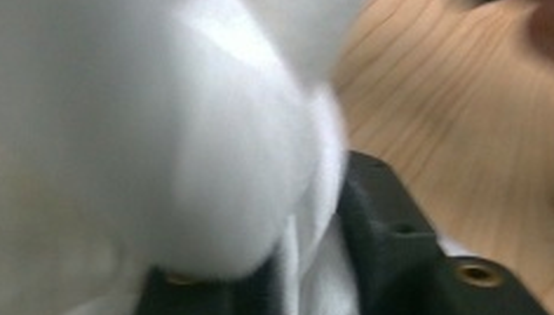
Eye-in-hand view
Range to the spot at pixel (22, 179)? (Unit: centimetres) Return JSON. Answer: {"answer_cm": 11.2}
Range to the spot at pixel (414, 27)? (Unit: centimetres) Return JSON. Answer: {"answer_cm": 23.7}
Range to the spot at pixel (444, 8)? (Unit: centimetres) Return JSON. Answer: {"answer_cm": 25.0}
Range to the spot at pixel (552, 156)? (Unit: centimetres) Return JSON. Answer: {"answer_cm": 21.0}
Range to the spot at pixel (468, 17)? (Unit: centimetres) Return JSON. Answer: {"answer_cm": 25.0}
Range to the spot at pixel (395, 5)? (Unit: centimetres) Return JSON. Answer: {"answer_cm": 24.3}
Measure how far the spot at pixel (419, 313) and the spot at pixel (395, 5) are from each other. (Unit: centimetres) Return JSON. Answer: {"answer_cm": 19.7}
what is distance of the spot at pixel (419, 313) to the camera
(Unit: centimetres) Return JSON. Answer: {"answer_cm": 7.4}
